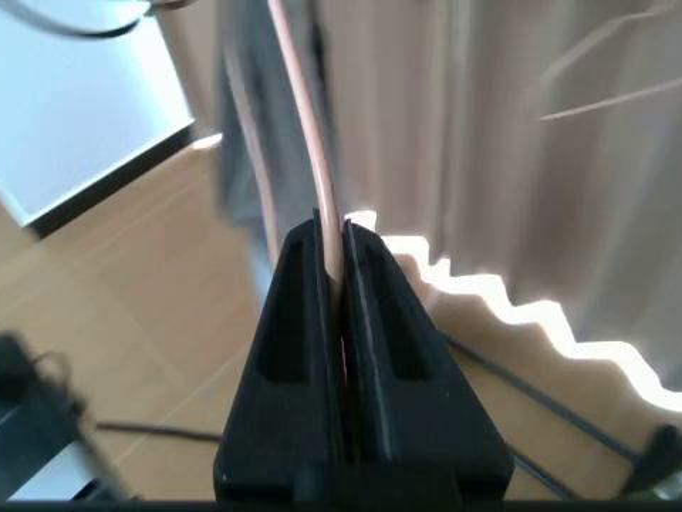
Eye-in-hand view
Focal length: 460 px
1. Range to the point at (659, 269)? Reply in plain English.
The distance from the camera to the point at (659, 269) is 0.919 metres.
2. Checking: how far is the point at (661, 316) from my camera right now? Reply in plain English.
The distance between the lens and the point at (661, 316) is 0.991 metres.
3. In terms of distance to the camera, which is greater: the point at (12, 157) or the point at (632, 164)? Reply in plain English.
Of the two, the point at (12, 157) and the point at (632, 164), the farther is the point at (12, 157).
